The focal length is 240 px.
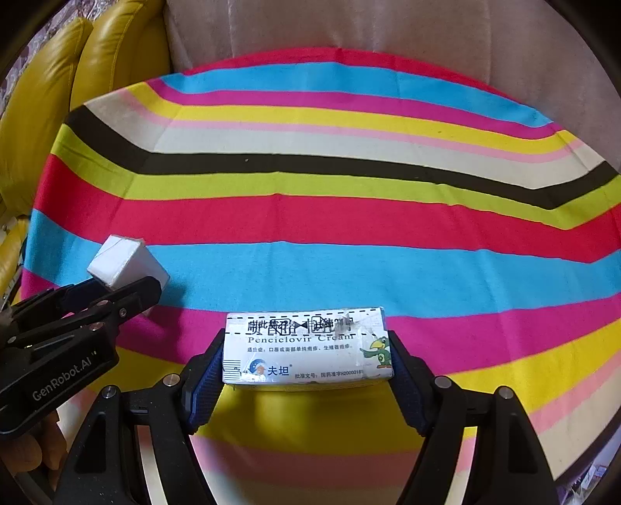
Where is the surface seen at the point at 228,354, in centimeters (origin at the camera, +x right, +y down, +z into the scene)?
(-3.2, 3.5, 9.1)

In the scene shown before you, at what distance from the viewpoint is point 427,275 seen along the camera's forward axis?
0.533 feet

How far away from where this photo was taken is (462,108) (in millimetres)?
291

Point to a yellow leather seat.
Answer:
(47, 89)

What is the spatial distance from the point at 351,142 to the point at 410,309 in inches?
9.43

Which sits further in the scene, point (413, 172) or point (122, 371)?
point (413, 172)

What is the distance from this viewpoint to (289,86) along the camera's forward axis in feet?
1.03

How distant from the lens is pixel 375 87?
1.002ft

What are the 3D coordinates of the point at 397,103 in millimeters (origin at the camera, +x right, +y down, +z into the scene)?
(152, -275, 308)

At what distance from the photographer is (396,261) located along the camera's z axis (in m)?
0.17

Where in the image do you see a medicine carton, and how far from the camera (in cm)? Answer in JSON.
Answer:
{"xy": [307, 346], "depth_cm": 9.3}

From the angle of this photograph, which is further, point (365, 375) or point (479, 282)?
point (479, 282)

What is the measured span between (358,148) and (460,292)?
0.720 feet

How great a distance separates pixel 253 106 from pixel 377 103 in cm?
19.9

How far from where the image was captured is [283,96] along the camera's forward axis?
0.32 m

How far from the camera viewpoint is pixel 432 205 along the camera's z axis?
213 mm

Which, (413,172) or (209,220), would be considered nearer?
(209,220)

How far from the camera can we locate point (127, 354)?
0.13 metres

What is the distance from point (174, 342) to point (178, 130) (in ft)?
1.00
